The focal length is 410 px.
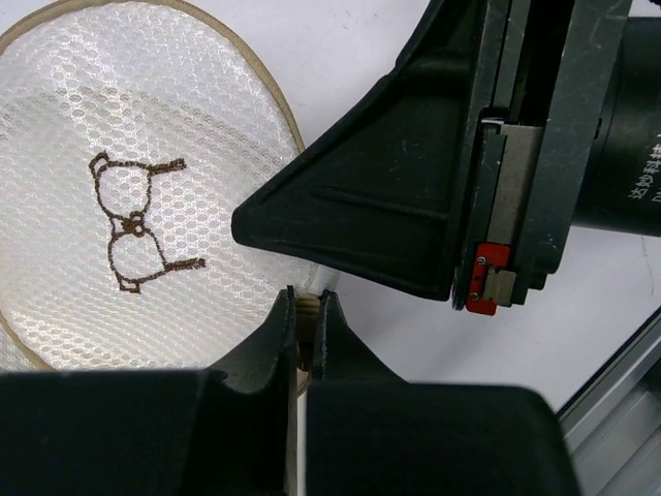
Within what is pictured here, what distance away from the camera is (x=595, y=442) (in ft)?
0.899

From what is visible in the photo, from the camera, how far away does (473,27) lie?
101 millimetres

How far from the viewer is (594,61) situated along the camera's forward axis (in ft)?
0.274

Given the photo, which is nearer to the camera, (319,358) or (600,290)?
(319,358)

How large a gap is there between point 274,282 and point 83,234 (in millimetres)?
74

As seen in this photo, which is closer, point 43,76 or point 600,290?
point 43,76

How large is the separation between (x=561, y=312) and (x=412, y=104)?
24.7 centimetres

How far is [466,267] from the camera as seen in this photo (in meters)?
0.109

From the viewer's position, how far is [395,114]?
4.54 inches

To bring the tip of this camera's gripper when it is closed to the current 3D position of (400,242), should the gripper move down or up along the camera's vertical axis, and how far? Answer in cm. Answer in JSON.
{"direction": "up", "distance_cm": 2.0}

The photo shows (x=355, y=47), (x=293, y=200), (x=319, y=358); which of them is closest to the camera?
(x=319, y=358)

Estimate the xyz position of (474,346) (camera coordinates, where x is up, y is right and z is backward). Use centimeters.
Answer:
(-6.8, 10.3, -28.4)

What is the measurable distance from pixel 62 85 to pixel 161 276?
0.075 m

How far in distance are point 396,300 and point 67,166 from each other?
0.212 metres

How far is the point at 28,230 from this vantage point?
5.99 inches

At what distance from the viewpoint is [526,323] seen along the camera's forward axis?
28.9cm

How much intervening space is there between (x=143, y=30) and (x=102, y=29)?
14mm

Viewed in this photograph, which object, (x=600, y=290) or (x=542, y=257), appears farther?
(x=600, y=290)

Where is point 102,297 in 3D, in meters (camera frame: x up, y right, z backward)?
(-0.018, -0.086, -0.153)

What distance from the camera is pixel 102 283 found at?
15.2 centimetres

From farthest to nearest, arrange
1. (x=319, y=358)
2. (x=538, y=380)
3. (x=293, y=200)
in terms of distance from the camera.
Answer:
(x=538, y=380)
(x=293, y=200)
(x=319, y=358)

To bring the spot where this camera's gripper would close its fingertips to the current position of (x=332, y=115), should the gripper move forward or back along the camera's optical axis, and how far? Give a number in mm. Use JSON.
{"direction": "forward", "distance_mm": 162}

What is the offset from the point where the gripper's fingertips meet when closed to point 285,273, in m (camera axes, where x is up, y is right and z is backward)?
(0.009, -0.011, -0.004)

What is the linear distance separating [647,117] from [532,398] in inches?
3.73

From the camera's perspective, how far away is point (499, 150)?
0.098 metres

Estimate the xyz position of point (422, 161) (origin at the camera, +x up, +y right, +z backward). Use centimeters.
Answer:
(2.5, 2.7, -11.5)

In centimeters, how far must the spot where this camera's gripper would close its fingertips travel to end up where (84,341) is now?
9.1
